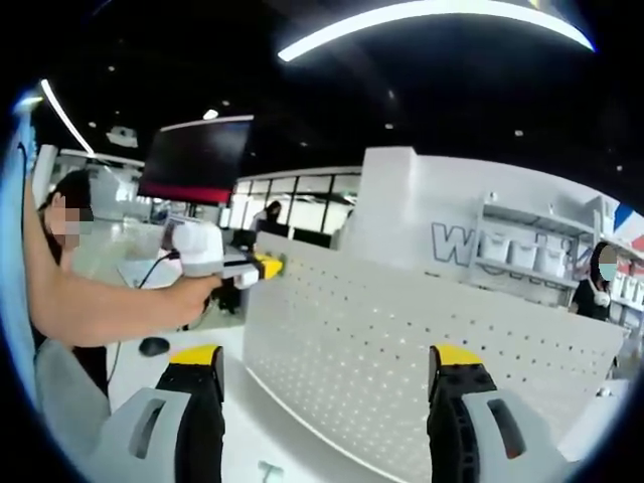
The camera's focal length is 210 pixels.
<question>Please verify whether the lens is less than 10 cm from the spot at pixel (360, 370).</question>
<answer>no</answer>
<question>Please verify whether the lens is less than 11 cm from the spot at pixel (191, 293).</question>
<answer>no</answer>
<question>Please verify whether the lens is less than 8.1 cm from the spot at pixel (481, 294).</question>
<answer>no</answer>
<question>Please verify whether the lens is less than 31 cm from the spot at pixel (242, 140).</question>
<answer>no</answer>
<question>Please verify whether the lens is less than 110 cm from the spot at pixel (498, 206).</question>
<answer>no</answer>
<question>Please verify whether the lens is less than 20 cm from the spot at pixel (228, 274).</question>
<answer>no</answer>
